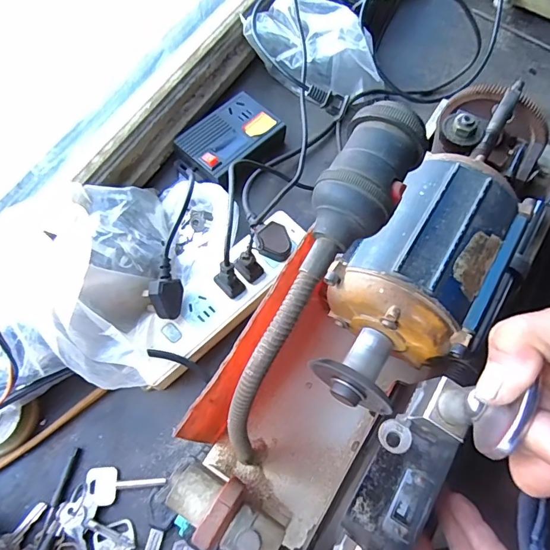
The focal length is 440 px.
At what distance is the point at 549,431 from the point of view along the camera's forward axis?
0.573ft

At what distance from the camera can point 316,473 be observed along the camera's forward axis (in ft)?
1.049

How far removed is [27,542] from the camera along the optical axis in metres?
0.338

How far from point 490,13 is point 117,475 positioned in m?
0.656

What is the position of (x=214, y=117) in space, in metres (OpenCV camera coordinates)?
(-0.064, -0.165, 0.462)

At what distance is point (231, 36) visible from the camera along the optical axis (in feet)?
1.558

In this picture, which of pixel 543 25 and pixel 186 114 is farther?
pixel 543 25

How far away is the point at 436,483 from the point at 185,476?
154 millimetres

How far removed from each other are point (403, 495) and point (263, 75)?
1.452 ft

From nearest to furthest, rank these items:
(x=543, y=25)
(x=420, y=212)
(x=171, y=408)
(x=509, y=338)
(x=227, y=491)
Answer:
(x=509, y=338) < (x=227, y=491) < (x=420, y=212) < (x=171, y=408) < (x=543, y=25)

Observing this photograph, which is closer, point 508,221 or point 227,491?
point 227,491

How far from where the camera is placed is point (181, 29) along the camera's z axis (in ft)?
1.382

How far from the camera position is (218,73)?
1.592 ft

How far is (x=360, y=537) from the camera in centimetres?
25.9

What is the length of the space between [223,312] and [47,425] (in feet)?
0.572

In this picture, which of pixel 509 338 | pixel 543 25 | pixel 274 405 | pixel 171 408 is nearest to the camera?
pixel 509 338

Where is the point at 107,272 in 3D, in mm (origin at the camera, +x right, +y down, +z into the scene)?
(-137, -2, 361)

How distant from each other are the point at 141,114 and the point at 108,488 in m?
0.331

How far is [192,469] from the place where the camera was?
249mm

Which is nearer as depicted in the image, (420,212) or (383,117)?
(383,117)

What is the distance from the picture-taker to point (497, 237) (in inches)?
10.91

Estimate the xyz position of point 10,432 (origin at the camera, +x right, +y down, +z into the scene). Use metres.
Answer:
(-0.210, 0.125, 0.350)

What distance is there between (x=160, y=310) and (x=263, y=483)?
0.515 feet
